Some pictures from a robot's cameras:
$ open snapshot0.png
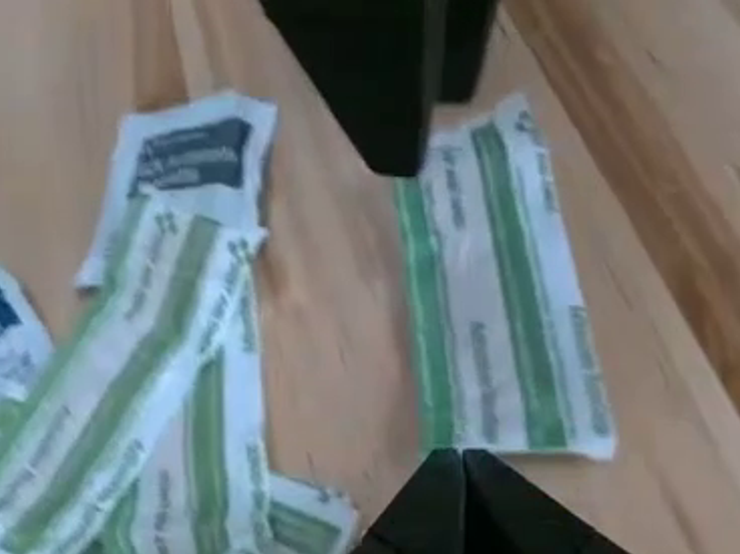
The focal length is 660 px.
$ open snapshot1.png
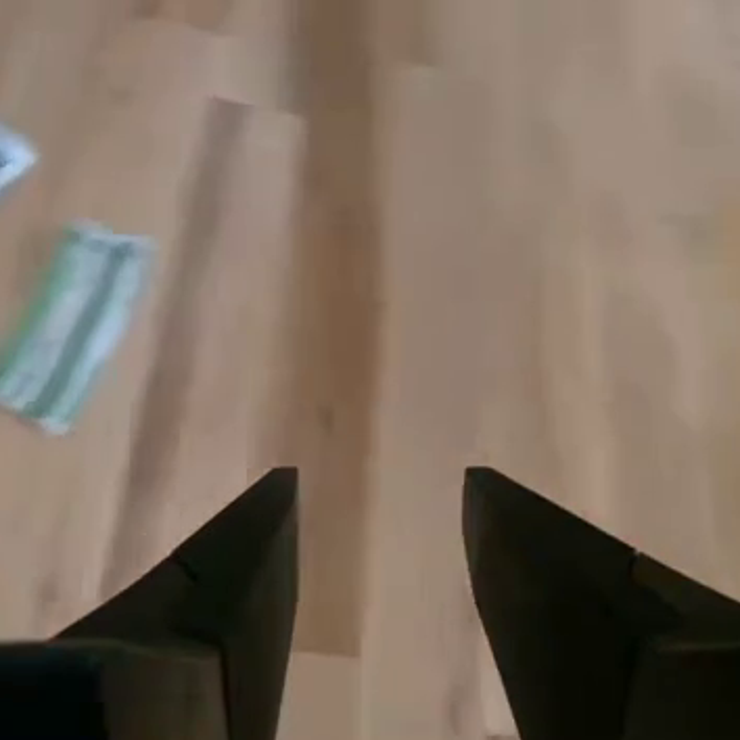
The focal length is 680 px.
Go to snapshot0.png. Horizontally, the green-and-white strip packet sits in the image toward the right.
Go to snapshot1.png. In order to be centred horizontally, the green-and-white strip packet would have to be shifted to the right.
